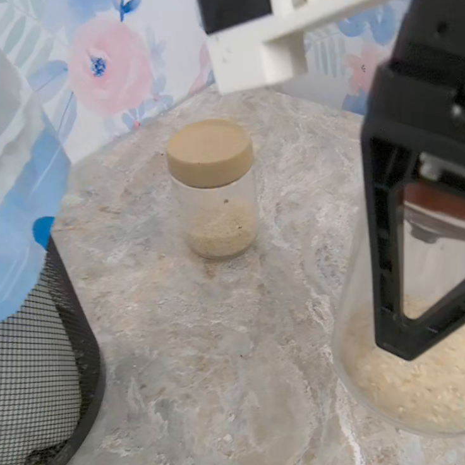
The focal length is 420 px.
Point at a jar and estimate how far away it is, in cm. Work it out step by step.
Pixel: (210, 150)
Opposite edges: (175, 194), (255, 184)
Apparent size = √((255 - 175)² + (194 - 184)²) = 81 px
True size ≈ 7.6 cm
Depth = focal length × true size / apparent size = 420 × 7.6 / 81 = 39.4 cm
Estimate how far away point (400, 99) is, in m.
0.10
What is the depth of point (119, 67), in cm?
62.9
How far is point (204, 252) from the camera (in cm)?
44.5
